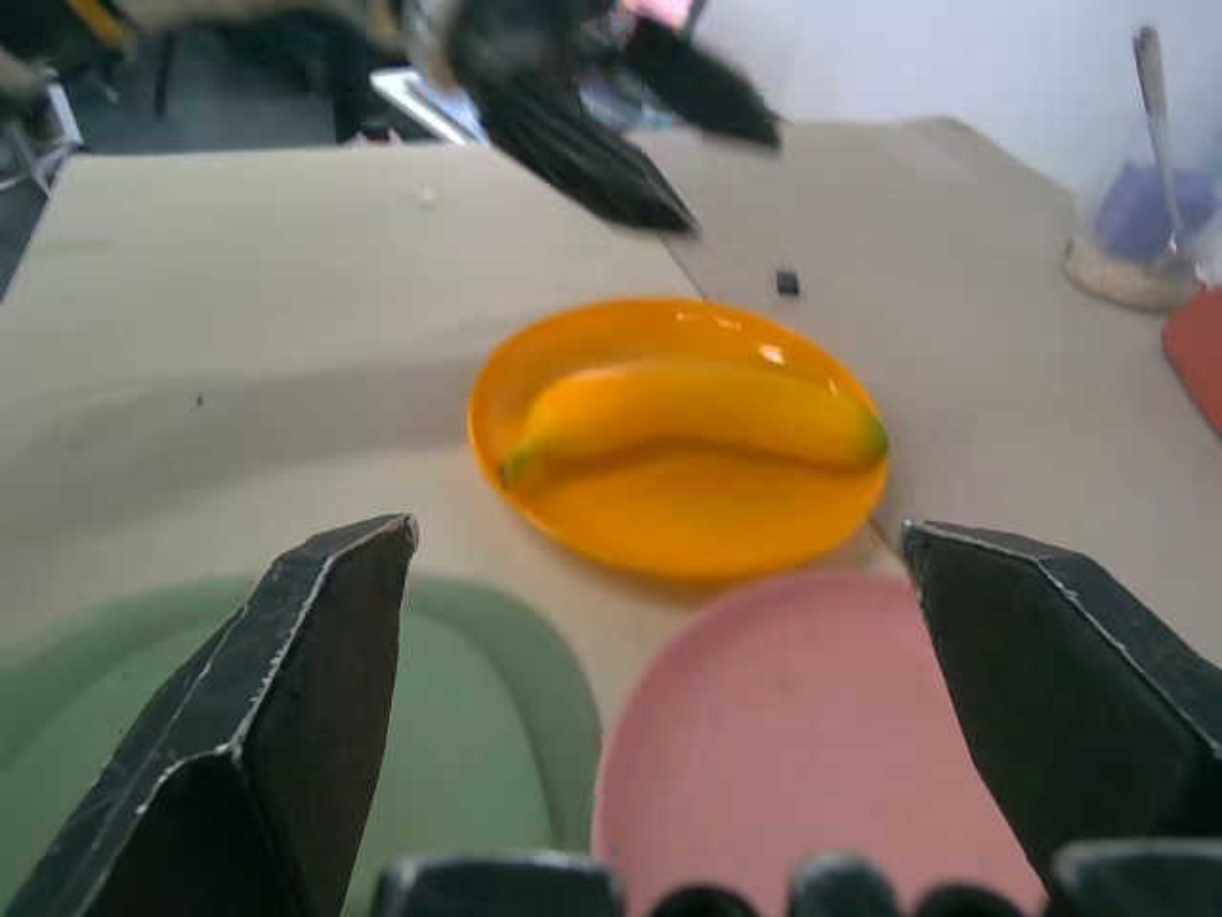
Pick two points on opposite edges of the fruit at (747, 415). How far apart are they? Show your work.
Actual size ≈ 16.3 cm
Edges: (525, 426), (870, 409)
Size in the image = √((870 - 525)² + (426 - 409)²) = 345 px
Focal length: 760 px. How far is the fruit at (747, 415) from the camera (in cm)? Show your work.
Depth = focal length × actual size / size in the image = 760 × 16.3 / 345 = 35.9 cm
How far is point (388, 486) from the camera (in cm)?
33.6
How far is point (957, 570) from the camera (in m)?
0.087
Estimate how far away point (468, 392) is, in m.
0.390
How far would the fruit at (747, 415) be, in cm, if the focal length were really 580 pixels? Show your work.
Depth = focal length × actual size / size in the image = 580 × 16.3 / 345 = 27.4 cm
